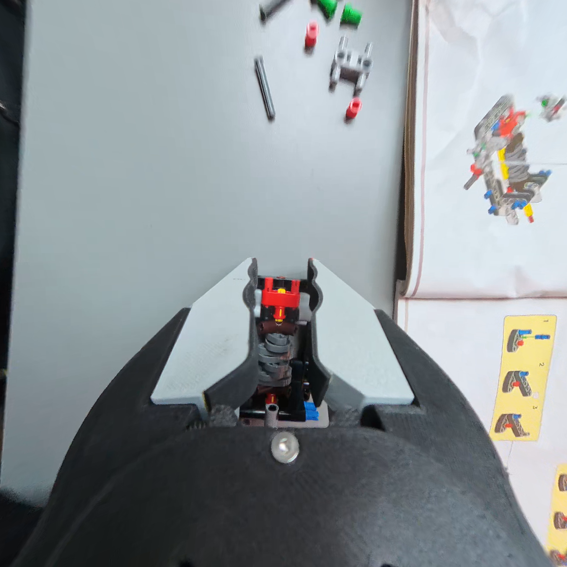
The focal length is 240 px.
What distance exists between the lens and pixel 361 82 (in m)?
0.145

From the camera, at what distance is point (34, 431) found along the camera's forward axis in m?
0.172

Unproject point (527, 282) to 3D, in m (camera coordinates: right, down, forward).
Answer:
(0.163, 0.000, 0.159)

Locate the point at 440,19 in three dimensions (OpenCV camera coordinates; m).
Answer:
(0.094, -0.158, 0.142)

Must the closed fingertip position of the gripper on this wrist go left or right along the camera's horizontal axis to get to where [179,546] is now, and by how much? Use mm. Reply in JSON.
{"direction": "left", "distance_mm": 16}

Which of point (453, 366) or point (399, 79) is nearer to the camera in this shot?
point (399, 79)

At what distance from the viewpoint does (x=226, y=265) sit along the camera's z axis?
0.163m

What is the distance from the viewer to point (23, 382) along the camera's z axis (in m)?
0.167

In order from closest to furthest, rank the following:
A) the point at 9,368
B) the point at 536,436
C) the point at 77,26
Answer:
the point at 77,26 → the point at 9,368 → the point at 536,436

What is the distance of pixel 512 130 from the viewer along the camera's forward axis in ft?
0.496

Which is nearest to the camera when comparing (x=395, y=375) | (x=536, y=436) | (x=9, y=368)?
(x=395, y=375)

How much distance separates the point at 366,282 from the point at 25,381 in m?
0.250

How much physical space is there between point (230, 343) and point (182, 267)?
0.102 metres

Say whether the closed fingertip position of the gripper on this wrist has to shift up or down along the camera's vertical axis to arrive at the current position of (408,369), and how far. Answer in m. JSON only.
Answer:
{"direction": "down", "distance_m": 0.040}

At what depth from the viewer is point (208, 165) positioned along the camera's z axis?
0.502ft

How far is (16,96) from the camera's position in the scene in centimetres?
17.6

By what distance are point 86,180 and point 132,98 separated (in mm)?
58

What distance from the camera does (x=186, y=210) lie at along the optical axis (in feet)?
0.513

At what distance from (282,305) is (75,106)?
0.175 metres

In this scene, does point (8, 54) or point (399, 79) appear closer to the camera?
point (399, 79)

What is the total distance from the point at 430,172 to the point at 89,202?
0.713ft

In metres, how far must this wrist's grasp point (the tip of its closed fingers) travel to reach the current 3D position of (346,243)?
0.047

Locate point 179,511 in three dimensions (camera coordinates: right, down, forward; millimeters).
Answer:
(-18, 40, 41)

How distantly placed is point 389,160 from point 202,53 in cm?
13.3

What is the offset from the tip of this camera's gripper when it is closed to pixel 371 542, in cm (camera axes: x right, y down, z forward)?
(1.5, 5.6, -11.4)

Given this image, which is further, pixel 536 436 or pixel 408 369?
pixel 536 436

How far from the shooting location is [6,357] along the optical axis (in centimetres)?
18.5
